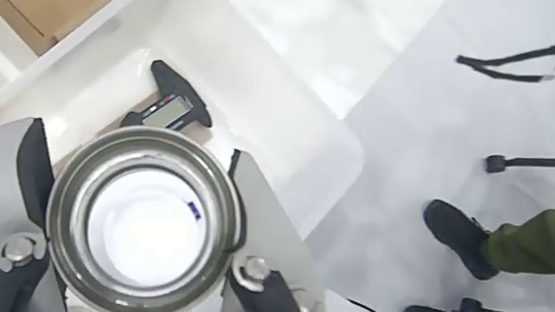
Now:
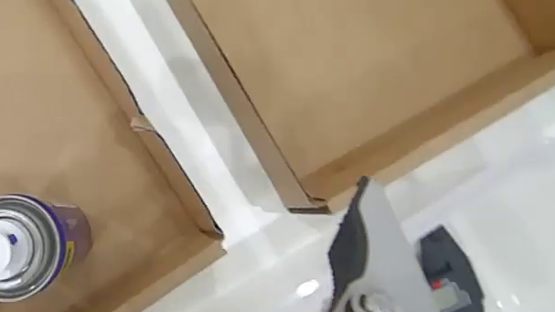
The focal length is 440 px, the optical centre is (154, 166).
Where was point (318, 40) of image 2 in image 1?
out of view
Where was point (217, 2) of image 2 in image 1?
out of view
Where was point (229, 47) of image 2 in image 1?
out of view
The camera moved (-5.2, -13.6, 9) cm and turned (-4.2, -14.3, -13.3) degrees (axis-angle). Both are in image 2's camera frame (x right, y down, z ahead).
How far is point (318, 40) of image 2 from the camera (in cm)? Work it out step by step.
In image 1: out of view, so can't triangulate
Depth ~ 28.3 cm
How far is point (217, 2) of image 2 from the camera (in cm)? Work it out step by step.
In image 1: out of view, so can't triangulate
Depth ~ 28.5 cm
